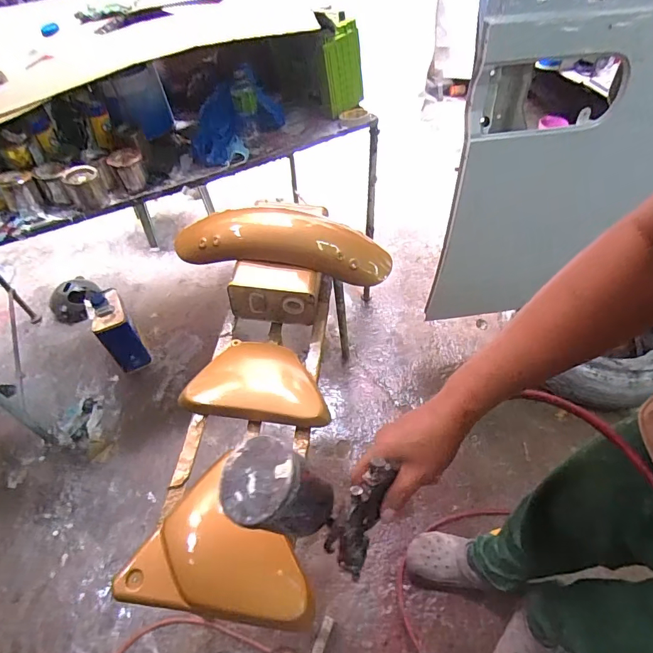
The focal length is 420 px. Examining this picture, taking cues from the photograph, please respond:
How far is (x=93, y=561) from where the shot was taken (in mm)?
1092

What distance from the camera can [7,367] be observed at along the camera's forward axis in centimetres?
145.5

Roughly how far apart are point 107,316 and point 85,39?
0.705m

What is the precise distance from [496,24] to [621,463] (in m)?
0.754

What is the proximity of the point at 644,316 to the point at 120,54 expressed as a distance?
1.249 meters

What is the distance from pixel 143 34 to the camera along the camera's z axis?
103.3 cm

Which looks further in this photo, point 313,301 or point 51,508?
point 51,508

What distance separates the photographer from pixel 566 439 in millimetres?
1184

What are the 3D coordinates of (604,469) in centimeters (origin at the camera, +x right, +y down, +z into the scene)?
(36.8, 19.0, 55.0)

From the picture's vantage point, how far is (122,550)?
110.9cm

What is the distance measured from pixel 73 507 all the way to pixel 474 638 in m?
1.116

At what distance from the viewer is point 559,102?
862 millimetres

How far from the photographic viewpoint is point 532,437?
1202 mm

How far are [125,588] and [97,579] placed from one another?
65.3 centimetres

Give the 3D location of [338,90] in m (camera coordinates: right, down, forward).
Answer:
(0.035, -0.663, 1.200)

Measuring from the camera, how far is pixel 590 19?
76.8 centimetres

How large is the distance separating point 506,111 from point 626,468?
70.9 cm

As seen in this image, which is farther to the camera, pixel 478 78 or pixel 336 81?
pixel 336 81

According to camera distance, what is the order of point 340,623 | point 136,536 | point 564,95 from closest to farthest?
1. point 564,95
2. point 340,623
3. point 136,536

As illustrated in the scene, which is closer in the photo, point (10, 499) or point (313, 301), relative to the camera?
point (313, 301)

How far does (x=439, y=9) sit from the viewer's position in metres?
1.668

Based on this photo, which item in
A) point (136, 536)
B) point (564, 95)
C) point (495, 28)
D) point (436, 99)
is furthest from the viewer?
point (436, 99)

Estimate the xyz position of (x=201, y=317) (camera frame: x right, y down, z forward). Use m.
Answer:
(-0.467, -0.033, 1.577)
